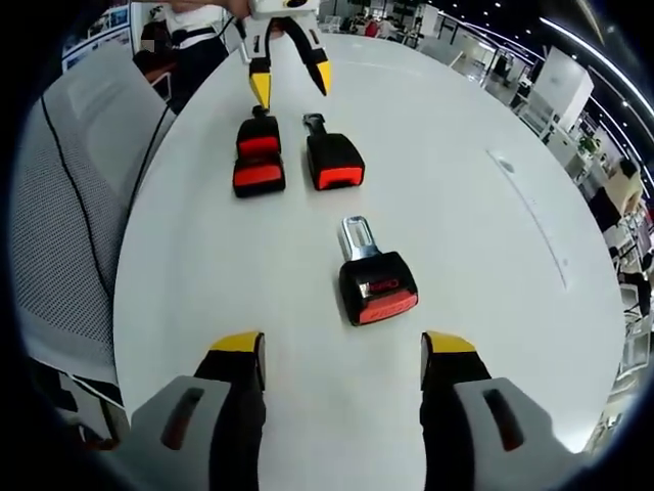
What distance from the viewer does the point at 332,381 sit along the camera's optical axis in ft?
0.447

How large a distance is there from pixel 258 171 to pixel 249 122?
0.335 feet

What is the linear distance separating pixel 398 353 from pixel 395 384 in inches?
1.01

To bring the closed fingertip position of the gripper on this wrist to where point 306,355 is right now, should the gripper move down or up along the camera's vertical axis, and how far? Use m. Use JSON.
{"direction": "down", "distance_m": 0.020}

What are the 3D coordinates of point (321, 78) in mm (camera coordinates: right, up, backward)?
(-17, 211, -218)

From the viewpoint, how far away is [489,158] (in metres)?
0.322

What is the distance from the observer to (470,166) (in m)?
0.289

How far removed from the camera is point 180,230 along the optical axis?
0.594ft

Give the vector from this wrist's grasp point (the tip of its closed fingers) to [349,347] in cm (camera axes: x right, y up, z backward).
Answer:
(0.8, -1.6, -2.5)

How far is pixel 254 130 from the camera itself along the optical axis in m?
0.216

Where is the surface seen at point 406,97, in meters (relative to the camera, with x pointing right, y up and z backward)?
(0.158, 0.322, -0.382)

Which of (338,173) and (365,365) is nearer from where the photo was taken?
(365,365)

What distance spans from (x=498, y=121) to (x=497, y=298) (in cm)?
64.0

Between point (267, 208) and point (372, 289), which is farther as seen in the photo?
point (267, 208)

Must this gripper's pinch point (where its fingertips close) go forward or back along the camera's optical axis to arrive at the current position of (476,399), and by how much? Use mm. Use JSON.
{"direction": "back", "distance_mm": 79}

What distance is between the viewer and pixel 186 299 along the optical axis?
0.494ft

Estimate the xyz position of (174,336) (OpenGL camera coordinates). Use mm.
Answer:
(-134, -77, -133)

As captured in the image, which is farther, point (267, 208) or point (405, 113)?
point (405, 113)

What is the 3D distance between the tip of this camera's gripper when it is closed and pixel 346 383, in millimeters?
42

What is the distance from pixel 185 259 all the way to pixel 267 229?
85mm

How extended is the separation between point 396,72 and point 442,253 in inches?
24.52

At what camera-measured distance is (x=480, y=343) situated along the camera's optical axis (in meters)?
0.157

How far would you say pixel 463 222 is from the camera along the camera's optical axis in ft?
0.739

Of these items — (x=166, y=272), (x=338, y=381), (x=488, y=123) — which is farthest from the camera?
(x=488, y=123)

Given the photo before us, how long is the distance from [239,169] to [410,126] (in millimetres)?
286

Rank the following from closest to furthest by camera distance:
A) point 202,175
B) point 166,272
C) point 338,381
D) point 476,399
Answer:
1. point 476,399
2. point 338,381
3. point 166,272
4. point 202,175

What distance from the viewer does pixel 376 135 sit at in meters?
0.286
